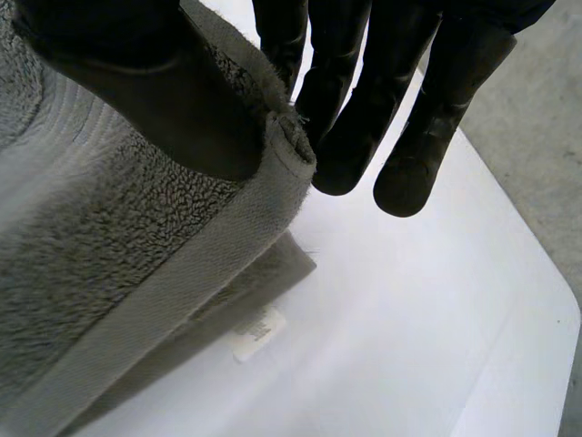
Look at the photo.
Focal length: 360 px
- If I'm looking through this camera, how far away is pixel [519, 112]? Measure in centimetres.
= 56.4
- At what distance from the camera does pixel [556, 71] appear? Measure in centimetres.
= 51.7
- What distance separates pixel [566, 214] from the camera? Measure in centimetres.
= 57.0
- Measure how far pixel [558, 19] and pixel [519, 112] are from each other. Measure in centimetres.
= 12.9
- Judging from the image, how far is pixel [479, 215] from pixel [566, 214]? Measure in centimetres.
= 15.6
